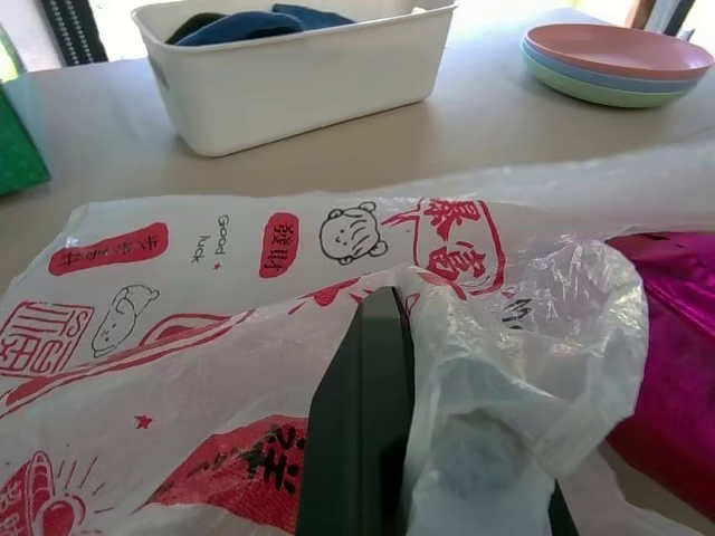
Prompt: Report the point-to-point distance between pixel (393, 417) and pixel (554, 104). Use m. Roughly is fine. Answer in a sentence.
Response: I'd say 0.46 m.

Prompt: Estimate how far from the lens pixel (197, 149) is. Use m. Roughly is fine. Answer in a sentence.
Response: Its depth is about 0.34 m.

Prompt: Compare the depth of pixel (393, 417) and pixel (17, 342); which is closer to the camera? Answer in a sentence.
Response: It looks like pixel (393, 417) is nearer.

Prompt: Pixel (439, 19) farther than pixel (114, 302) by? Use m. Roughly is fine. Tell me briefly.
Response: Estimated 0.19 m.

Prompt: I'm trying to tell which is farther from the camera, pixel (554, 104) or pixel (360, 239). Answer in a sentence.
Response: That would be pixel (554, 104).

